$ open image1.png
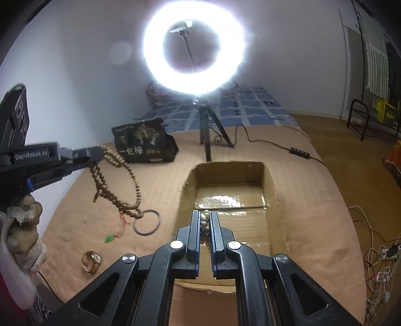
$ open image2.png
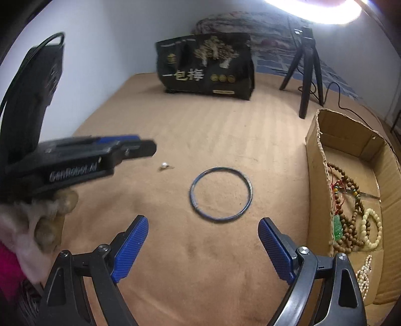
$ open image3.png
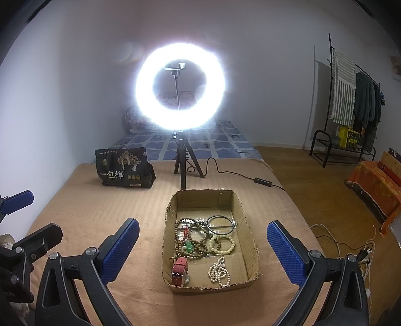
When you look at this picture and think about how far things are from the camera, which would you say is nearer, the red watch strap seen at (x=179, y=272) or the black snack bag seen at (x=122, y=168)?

The red watch strap is closer to the camera.

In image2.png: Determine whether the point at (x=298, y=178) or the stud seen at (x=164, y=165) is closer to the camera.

The point at (x=298, y=178) is the nearer one.

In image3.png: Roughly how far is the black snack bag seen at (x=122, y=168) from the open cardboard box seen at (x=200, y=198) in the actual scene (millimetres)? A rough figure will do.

Somewhere around 309 millimetres.

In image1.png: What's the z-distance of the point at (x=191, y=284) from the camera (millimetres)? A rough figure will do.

213 millimetres or so.

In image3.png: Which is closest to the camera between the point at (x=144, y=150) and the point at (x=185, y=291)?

The point at (x=185, y=291), it seems.

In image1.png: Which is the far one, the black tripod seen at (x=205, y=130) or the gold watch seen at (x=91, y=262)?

The black tripod is more distant.

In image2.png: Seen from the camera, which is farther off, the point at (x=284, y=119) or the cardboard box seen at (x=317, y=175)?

The point at (x=284, y=119) is the farther one.

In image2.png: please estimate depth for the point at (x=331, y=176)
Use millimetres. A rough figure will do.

I'd estimate 152 millimetres.

